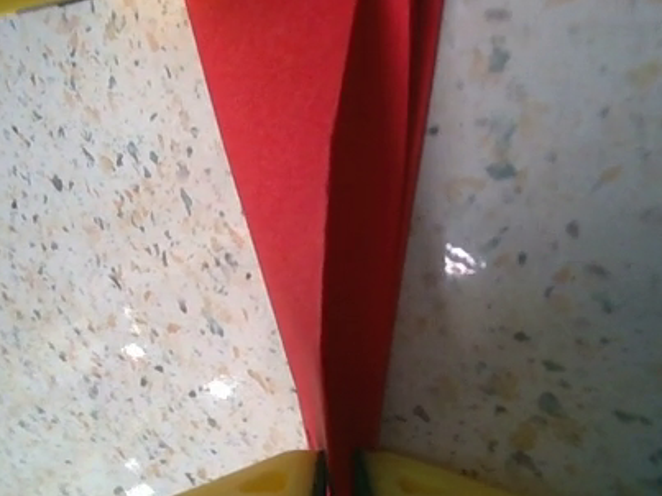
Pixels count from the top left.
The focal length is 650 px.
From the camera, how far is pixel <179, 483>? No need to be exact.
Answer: 14 cm.
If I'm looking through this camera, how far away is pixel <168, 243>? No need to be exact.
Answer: 11 cm.
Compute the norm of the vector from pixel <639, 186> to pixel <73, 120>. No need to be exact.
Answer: 10 cm.
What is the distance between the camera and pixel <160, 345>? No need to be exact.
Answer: 13 cm.
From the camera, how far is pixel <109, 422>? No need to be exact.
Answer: 15 cm.
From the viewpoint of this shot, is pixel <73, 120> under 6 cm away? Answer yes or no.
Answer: No.
